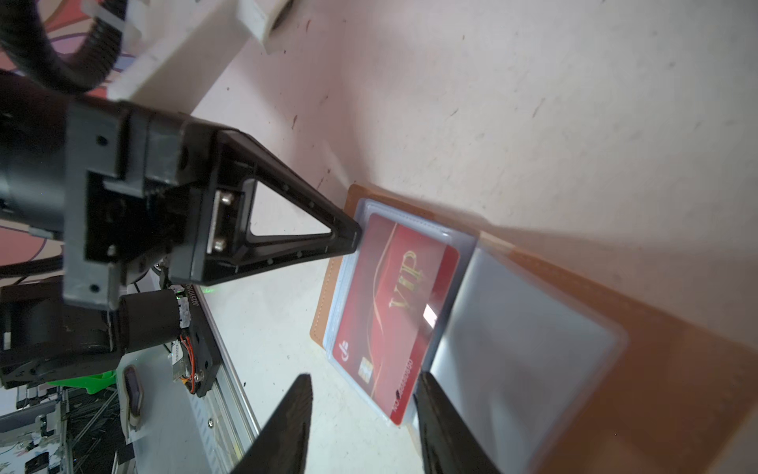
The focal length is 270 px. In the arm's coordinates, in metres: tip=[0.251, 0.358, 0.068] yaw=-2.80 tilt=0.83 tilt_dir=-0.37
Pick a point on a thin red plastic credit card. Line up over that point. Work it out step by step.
Thin red plastic credit card: pixel (394, 303)
Going straight down, the gripper lands at: (423, 348)
Gap right in the picture ≈ -0.017 m
Gap up in the picture ≈ 0.019 m
Picture right, in the arm's axes = (cos(yaw), sin(yaw)) = (cos(-2.80), sin(-2.80)) = (-0.942, -0.335)
Picture up, in the arm's axes = (-sin(yaw), cos(yaw)) = (0.335, -0.942)
Move = gap right × picture right + gap up × picture up = -0.017 × (-0.942, -0.335) + 0.019 × (0.335, -0.942) = (0.022, -0.012) m
Target = tip + move = (0.251, 0.358) + (0.022, -0.012) = (0.273, 0.346) m
Distance to move = √(0.022² + (-0.012)²) = 0.025 m
Lined up before the move (within 0.02 m)? 0.025 ≥ 0.02, so no
